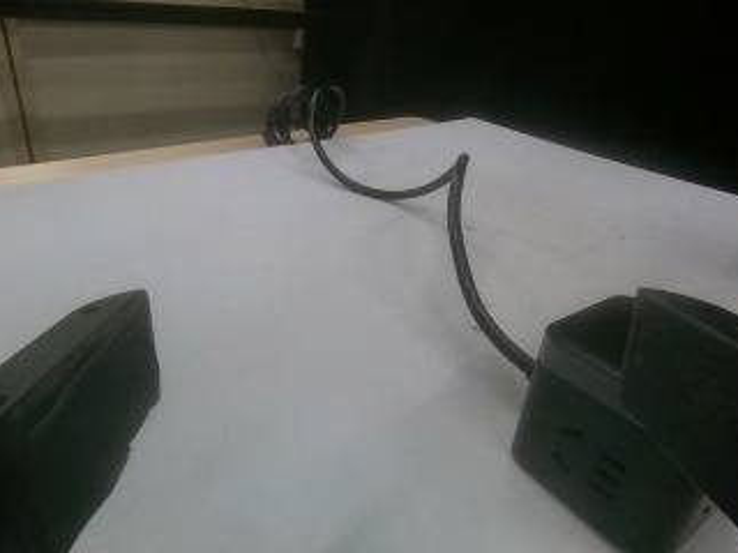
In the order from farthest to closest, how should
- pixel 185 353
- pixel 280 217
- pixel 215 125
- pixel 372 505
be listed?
pixel 215 125, pixel 280 217, pixel 185 353, pixel 372 505

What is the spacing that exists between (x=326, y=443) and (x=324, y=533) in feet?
0.12

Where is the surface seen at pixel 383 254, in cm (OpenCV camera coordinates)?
(0.9, -1.4, 33.1)

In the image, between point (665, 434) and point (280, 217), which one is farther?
point (280, 217)

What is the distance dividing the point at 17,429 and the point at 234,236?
282 millimetres

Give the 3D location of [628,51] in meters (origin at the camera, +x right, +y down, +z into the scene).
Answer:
(0.421, -0.367, 0.837)

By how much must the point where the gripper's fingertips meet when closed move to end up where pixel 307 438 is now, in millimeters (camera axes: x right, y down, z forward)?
(-27, 56, 79)

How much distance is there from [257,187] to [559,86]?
764 millimetres

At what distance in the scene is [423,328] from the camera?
10.47 inches

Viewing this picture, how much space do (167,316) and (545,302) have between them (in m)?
0.21

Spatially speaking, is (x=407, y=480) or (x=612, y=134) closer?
(x=407, y=480)

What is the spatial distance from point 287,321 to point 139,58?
148.9cm

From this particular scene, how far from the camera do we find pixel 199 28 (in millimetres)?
1520

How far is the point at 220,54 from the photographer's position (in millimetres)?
1603

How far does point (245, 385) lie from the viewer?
21.2 cm

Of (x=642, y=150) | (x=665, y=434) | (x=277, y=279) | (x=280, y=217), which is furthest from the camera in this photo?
(x=642, y=150)

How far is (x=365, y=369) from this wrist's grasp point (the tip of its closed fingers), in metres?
0.12

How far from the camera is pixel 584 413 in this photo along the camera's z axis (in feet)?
0.54

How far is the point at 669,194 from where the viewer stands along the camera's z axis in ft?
1.72

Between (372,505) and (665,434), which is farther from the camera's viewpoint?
(372,505)

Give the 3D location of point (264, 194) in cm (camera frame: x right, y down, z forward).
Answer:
(-8.3, -6.4, 38.9)

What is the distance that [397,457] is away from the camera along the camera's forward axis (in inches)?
7.55

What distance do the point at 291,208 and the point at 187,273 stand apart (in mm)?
116

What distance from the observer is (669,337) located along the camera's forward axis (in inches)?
3.33

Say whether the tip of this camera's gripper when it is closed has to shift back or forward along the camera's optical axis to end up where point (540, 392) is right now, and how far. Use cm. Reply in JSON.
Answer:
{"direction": "forward", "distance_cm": 6.3}

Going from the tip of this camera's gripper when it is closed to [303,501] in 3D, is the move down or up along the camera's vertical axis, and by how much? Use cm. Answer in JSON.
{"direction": "down", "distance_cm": 7.0}

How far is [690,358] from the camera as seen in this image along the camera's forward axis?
0.264 feet
